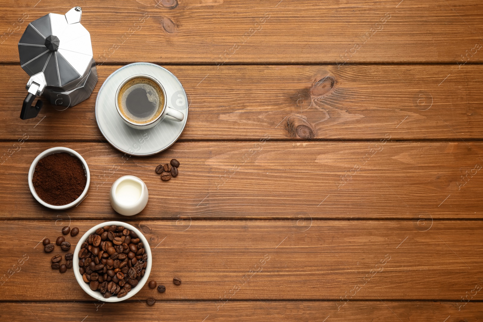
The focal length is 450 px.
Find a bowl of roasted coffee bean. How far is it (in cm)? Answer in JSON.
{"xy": [112, 261], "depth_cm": 66.9}
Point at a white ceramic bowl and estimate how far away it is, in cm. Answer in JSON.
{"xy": [97, 293], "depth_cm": 66.3}
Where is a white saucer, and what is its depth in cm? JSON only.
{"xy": [133, 135], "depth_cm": 70.3}
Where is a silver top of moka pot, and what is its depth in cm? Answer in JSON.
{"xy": [56, 48], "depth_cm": 62.6}
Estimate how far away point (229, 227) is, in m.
0.724
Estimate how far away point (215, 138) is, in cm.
73.2
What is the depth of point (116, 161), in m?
0.716
